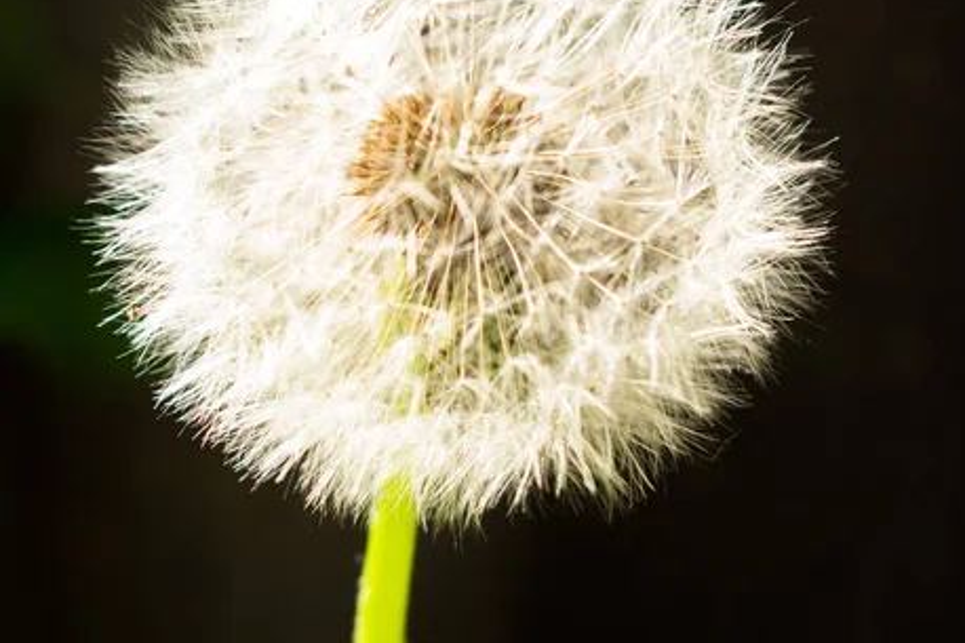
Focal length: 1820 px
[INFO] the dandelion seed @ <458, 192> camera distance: 0.106 metres
